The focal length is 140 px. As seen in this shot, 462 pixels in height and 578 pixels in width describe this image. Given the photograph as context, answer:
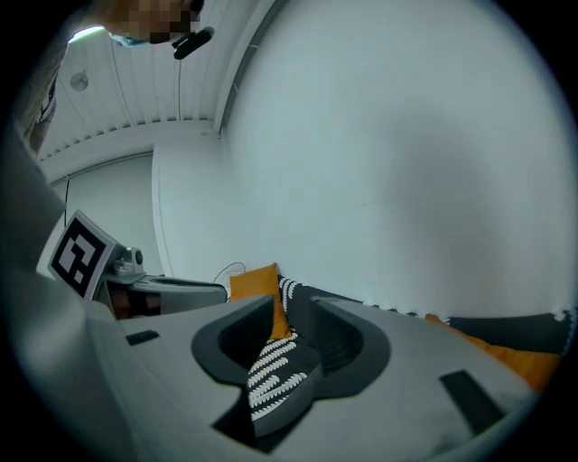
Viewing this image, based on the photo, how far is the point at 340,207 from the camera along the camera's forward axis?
0.497m

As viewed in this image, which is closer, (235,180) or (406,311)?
(406,311)

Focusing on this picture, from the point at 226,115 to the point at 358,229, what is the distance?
2.282 metres

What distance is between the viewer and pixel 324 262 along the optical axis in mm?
612

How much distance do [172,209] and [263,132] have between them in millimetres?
1401

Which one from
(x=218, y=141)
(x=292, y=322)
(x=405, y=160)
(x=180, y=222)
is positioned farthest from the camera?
(x=218, y=141)

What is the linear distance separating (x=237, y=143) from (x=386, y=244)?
1573 millimetres

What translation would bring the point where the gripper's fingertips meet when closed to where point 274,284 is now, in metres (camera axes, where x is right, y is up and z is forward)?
(-0.105, -0.329, 0.796)

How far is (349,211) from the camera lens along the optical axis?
467 millimetres

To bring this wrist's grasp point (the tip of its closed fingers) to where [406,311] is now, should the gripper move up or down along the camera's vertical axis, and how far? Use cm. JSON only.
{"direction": "down", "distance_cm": 21.5}

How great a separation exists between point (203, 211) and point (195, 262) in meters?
0.629

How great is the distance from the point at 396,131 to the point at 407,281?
1.453ft

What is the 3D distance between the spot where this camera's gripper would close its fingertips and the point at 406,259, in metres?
0.416

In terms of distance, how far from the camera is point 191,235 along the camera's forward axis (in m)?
1.431

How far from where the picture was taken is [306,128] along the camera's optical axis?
21.36 inches

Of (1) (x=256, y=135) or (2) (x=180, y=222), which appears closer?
(1) (x=256, y=135)

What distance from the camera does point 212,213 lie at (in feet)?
5.206

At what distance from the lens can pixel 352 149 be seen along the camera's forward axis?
0.404m

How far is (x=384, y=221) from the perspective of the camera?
0.372 metres

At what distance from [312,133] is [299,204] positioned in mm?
342

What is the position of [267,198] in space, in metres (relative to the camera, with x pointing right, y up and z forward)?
(-0.157, 0.220, 0.928)

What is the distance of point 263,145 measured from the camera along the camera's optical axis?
2.858ft

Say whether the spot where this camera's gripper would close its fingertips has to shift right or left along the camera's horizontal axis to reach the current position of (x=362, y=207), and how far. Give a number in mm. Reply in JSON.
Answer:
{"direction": "right", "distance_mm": 250}

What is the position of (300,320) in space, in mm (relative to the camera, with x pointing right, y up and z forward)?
(58, -529, 703)

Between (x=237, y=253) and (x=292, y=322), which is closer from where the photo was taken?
(x=292, y=322)

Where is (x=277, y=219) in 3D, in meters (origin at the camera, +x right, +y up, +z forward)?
(-0.081, 0.064, 0.871)

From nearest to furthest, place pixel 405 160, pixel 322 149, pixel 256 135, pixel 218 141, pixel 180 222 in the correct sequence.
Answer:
pixel 405 160 < pixel 322 149 < pixel 256 135 < pixel 180 222 < pixel 218 141
